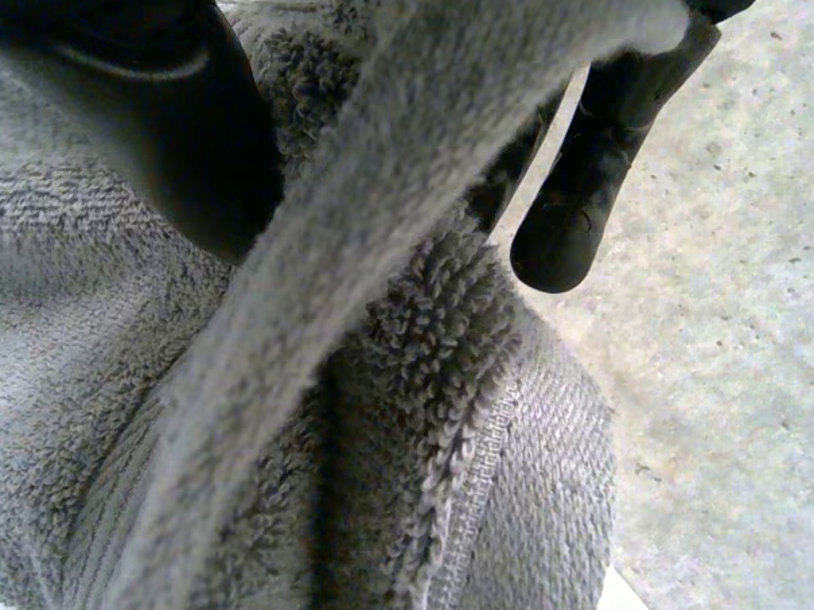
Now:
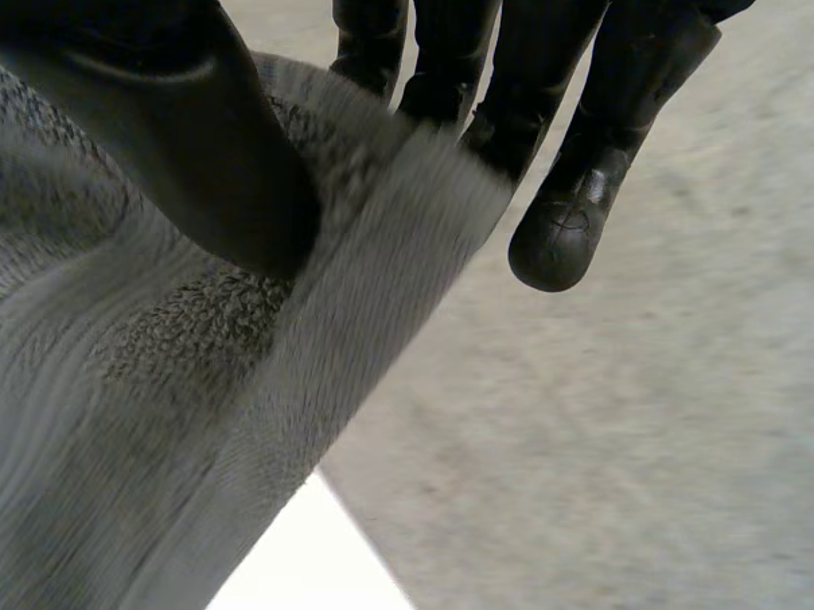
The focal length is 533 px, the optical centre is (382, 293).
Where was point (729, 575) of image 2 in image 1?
out of view
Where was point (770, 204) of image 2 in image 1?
out of view
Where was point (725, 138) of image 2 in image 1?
out of view
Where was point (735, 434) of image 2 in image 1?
out of view
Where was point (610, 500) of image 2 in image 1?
out of view
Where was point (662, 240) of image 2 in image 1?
out of view
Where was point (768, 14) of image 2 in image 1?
out of view
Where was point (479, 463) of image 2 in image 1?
[702, 438]
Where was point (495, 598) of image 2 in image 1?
[740, 591]
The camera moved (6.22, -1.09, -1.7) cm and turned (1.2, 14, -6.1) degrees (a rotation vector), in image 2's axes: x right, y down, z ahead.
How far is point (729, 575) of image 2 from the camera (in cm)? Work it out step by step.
Same point in image 1: out of view, so can't triangulate
Estimated depth ≈ 58.4 cm
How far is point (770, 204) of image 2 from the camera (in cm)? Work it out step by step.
Same point in image 1: out of view, so can't triangulate
Estimated depth ≈ 58.7 cm
